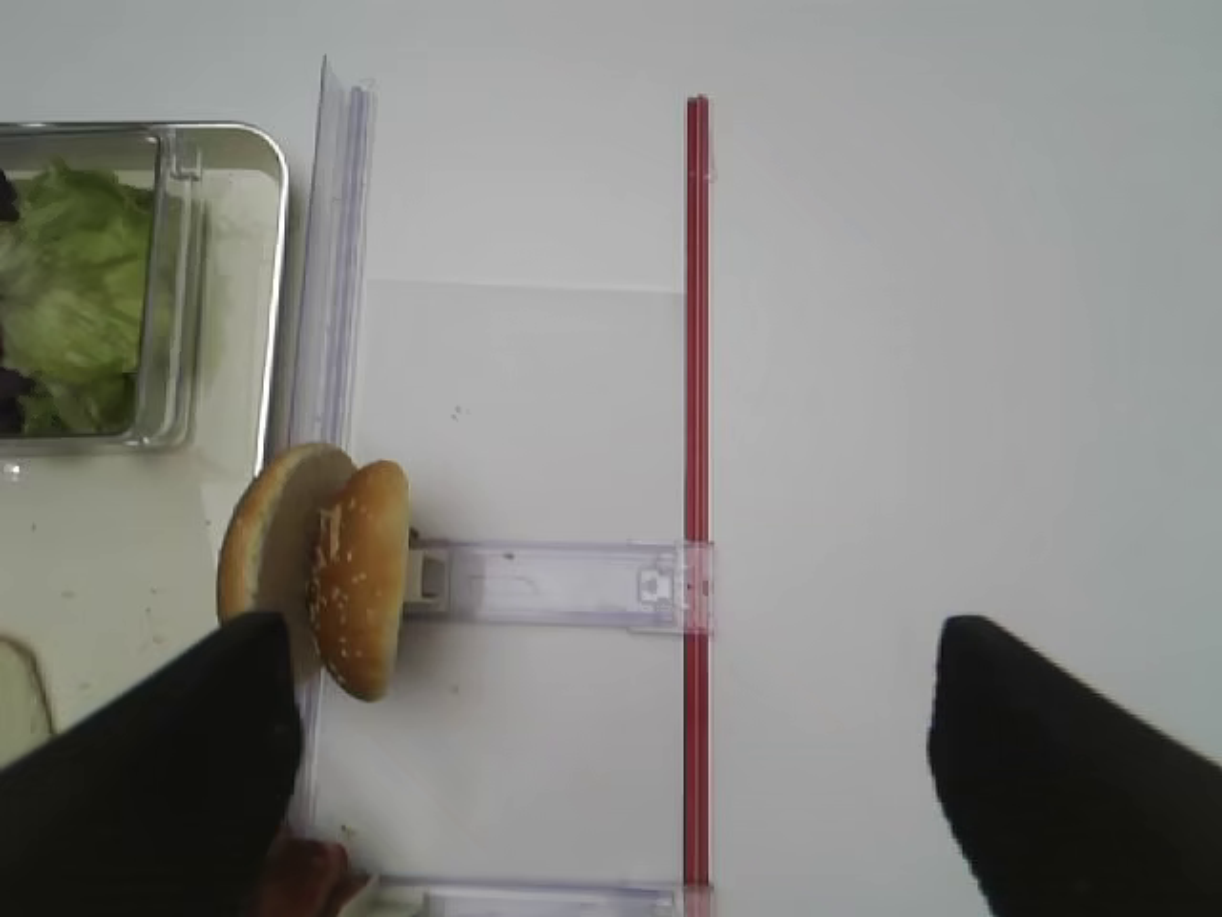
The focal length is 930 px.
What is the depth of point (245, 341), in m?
0.431
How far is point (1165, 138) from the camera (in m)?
0.435
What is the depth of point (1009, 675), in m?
0.099
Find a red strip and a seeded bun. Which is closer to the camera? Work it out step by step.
Red strip: pixel (697, 106), depth: about 44.8 cm
Seeded bun: pixel (358, 583), depth: about 32.2 cm
Comparison: 32.2 < 44.8
Answer: seeded bun
